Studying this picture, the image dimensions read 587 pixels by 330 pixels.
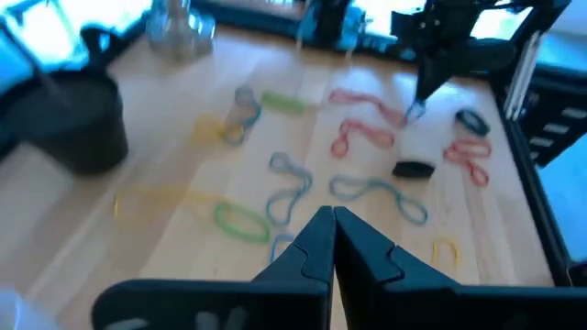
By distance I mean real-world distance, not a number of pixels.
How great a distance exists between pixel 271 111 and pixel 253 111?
0.094 ft

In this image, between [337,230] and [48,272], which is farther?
[48,272]

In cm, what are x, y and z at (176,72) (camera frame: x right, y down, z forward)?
(-21.6, -17.2, 53.3)

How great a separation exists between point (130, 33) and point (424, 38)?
1.741ft

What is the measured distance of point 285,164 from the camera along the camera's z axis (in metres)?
0.428

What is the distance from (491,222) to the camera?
0.401 metres

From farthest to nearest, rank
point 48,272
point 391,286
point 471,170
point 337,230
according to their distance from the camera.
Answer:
point 471,170, point 48,272, point 337,230, point 391,286

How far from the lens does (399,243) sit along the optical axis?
14.51 inches

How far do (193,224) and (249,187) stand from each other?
0.085 m

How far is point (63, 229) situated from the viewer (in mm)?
337

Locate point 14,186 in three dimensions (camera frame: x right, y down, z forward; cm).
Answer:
(-34.8, 2.3, 36.3)

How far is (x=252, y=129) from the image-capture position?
1.521 feet

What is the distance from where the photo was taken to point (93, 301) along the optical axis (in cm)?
29.5

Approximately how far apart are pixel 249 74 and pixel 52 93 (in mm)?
306

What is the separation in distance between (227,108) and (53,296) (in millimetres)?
325

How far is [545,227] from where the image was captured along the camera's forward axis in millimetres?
399

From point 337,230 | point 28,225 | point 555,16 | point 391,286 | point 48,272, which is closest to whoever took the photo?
point 391,286

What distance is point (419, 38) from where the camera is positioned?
397mm

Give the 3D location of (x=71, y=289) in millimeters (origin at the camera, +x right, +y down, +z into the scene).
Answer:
(-229, 124, 300)

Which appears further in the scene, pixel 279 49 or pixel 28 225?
pixel 279 49

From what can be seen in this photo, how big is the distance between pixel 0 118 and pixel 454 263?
53.3cm

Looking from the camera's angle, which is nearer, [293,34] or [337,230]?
[337,230]

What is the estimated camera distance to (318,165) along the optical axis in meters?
0.433
